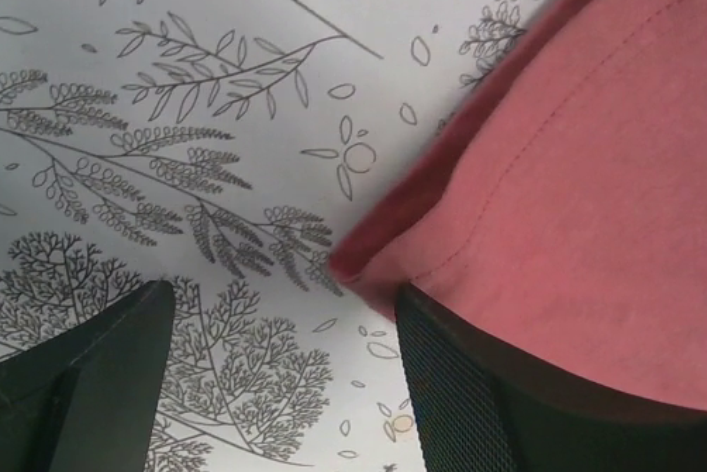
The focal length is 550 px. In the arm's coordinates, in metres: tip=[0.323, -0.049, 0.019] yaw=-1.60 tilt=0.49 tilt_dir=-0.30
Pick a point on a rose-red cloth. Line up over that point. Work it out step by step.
Rose-red cloth: pixel (572, 216)
Spot straight below the gripper: (277, 286)
Offset right in the image ≈ 0.080 m
Offset up in the image ≈ 0.019 m
Image right, in the arm's axes = (cos(yaw), sin(yaw)) = (cos(-1.60), sin(-1.60)) = (-0.029, -1.000)
Image up, in the arm's axes = (-sin(yaw), cos(yaw)) = (1.000, -0.029)
Move = offset right * image right + offset up * image up = 0.080 * (-0.029, -1.000) + 0.019 * (1.000, -0.029) = (0.017, -0.081) m
Target = tip + move = (0.323, -0.049) + (0.017, -0.081) = (0.340, -0.130) m
Distance to move = sqrt(0.017^2 + (-0.081)^2) = 0.083 m
Lined up before moving (within 0.02 m)? 0.083 >= 0.02, so no
